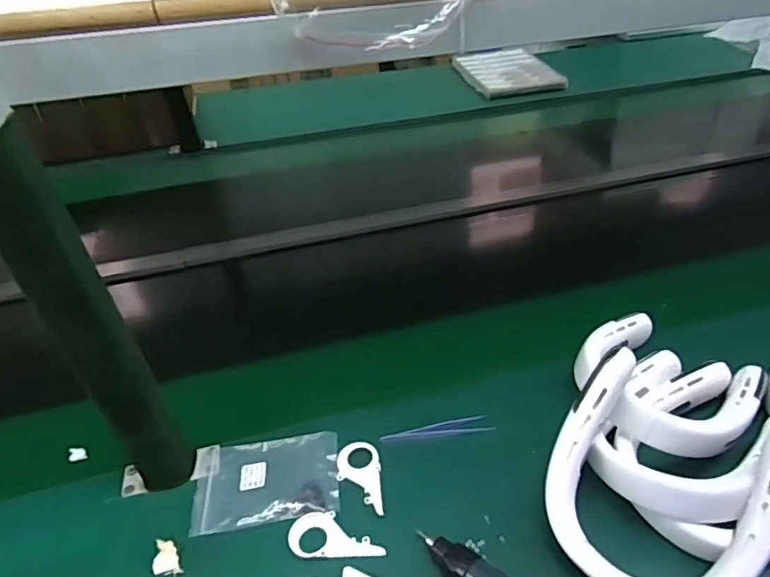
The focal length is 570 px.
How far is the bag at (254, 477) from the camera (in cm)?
61.4
